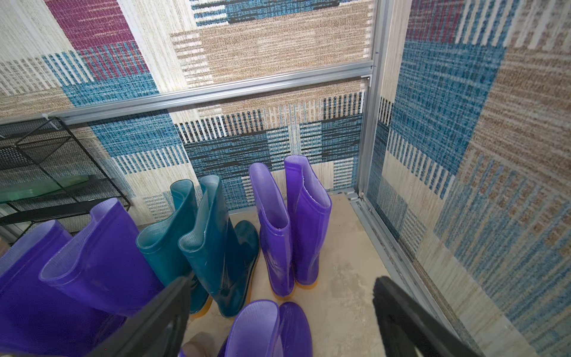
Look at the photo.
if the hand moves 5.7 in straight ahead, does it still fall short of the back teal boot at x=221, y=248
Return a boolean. true
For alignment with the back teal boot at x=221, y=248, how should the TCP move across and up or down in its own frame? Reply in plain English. The in-plane displacement from the gripper axis to the back teal boot at x=221, y=248 amounts to 4.3 in to the left and 6.7 in down.
